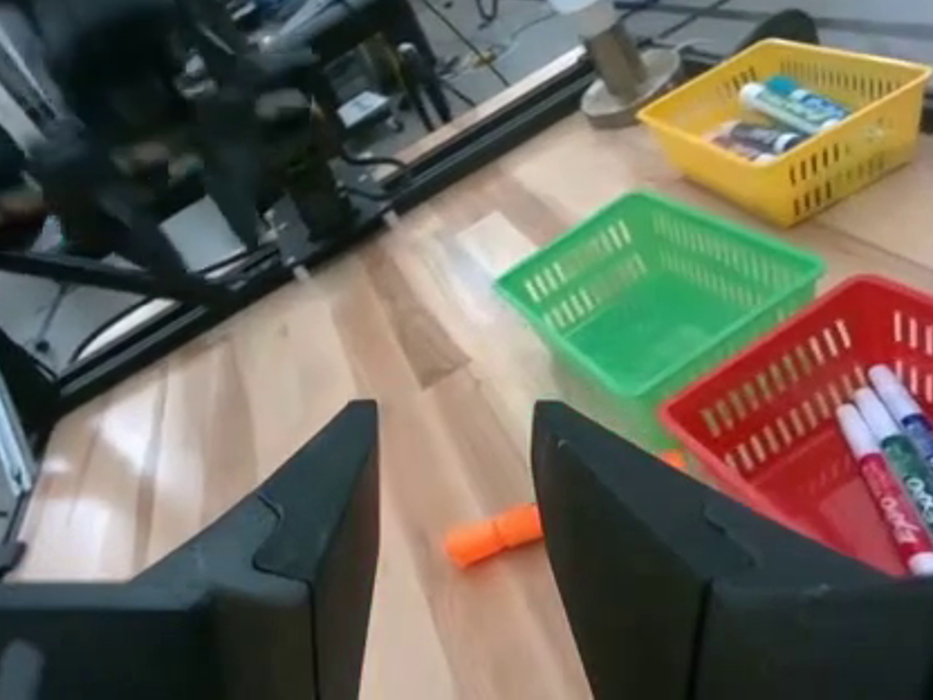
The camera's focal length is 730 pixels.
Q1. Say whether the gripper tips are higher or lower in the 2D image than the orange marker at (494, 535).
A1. Higher

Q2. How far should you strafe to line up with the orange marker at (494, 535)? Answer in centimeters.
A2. 4.1 cm right

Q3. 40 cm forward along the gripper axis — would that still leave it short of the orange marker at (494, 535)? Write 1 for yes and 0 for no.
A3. 0

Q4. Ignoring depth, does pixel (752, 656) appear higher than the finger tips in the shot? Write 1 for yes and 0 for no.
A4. 0

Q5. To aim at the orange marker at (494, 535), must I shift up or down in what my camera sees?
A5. Down

